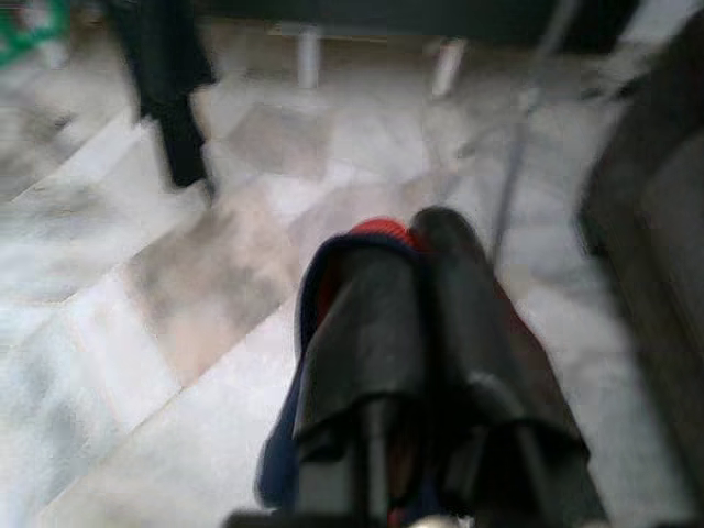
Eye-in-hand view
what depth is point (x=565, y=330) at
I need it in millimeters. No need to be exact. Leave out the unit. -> 891
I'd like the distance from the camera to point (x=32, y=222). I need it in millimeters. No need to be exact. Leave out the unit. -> 940
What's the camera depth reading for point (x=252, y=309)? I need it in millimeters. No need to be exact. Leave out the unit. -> 869
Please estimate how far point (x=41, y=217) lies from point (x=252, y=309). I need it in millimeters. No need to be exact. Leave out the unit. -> 520
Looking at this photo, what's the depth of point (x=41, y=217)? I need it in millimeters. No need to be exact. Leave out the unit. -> 950
